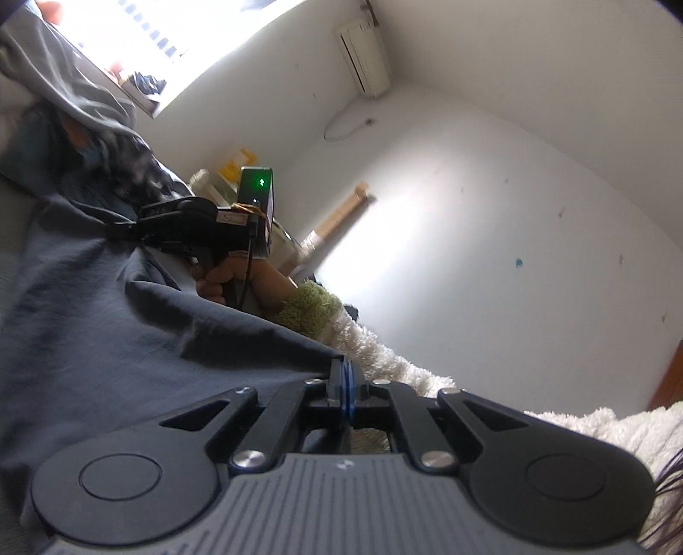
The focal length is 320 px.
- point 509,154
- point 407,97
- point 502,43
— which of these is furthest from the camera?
point 407,97

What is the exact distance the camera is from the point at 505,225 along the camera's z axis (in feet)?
6.068

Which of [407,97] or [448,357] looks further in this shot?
[407,97]

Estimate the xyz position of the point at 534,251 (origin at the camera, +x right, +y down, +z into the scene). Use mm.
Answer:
(1200, -252, 1732)

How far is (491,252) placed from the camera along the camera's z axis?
183.3 centimetres

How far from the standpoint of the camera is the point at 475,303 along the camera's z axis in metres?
1.782

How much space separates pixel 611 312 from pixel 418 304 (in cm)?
127.6

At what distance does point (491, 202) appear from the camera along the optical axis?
6.330 ft

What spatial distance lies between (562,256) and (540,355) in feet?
2.118

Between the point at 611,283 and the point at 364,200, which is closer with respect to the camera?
the point at 611,283

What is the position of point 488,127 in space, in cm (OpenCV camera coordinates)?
(115.0, -130.6, 209.4)

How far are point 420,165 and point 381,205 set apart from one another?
44.9 cm

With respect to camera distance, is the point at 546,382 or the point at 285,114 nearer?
the point at 546,382

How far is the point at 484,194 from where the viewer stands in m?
1.965

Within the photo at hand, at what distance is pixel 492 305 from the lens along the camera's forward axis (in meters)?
1.738

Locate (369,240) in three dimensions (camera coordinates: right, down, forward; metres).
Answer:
(0.176, -0.353, 2.159)

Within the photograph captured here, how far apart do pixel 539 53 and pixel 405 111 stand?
4.347 feet

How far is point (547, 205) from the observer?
5.811 feet

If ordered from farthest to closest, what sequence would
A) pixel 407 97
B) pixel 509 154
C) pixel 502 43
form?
1. pixel 407 97
2. pixel 509 154
3. pixel 502 43

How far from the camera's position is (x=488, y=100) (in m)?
2.014

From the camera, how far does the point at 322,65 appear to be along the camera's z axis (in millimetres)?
2173

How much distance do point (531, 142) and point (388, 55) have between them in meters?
1.526

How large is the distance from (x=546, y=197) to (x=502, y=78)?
0.946 meters
